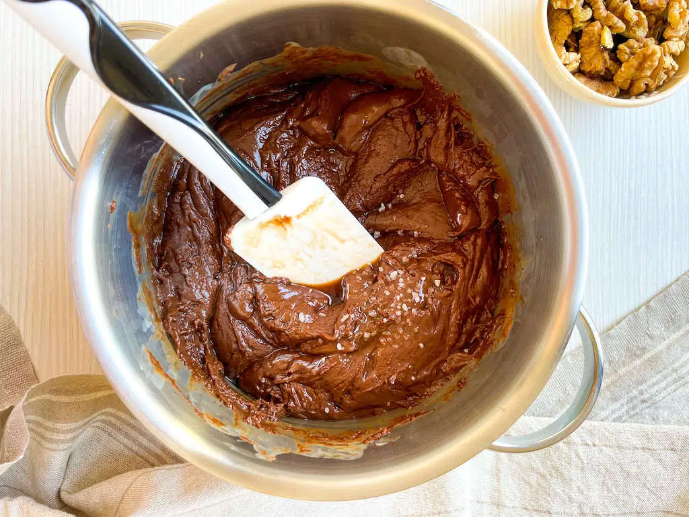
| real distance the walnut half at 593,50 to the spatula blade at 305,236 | 7.3 inches |
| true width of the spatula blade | 2.1 inches |
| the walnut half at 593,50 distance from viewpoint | 16.0 inches |
